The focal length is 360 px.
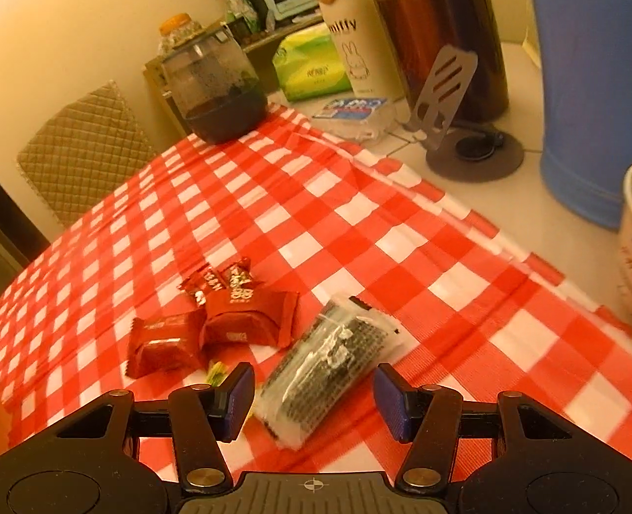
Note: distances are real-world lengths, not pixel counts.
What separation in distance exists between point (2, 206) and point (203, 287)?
132.74 inches

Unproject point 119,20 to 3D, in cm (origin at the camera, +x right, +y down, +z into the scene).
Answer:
(-70.1, -87.1, 99.0)

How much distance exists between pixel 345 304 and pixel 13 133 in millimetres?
1502

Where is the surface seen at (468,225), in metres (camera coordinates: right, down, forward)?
(0.103, -0.023, 0.236)

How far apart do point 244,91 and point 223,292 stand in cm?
34.8

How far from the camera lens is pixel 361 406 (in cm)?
18.0

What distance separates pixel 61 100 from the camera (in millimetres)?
1035

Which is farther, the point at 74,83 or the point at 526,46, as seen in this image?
the point at 74,83

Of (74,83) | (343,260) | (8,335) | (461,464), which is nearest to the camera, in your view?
(461,464)

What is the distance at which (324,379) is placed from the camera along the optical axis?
17.9 cm

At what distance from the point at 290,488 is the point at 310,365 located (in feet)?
0.438

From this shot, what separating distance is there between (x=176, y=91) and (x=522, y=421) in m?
0.548

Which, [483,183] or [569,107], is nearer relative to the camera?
[569,107]

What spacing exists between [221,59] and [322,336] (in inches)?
16.69

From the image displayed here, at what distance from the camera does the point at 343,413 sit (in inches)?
7.11

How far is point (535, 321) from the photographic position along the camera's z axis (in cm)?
17.2

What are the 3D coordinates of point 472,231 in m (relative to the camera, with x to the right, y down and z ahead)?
(0.105, -0.018, 0.232)

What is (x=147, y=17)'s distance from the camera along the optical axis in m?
1.029

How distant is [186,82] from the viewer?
0.453m

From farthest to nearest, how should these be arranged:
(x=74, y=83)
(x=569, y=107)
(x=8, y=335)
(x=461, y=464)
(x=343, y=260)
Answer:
1. (x=74, y=83)
2. (x=8, y=335)
3. (x=343, y=260)
4. (x=569, y=107)
5. (x=461, y=464)

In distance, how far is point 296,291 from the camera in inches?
10.07

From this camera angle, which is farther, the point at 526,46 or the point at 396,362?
the point at 526,46

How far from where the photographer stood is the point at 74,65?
0.995m
